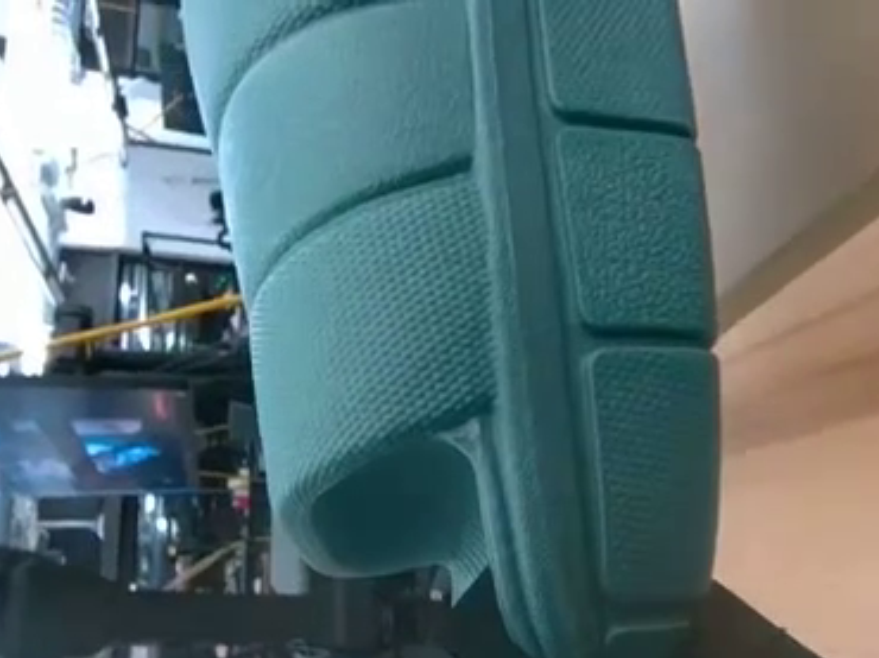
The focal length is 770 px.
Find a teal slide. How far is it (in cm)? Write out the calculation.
Pixel: (452, 134)
Endpoints: (265, 443), (716, 393)
Size in the image = √((716 - 265)² + (443 - 393)²) = 454 px
True size ≈ 4.9 cm
Depth = focal length × true size / size in the image = 770 × 4.9 / 454 = 8.3 cm
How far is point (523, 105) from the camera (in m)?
0.075
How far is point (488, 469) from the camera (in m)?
0.074
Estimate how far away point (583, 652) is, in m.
0.075
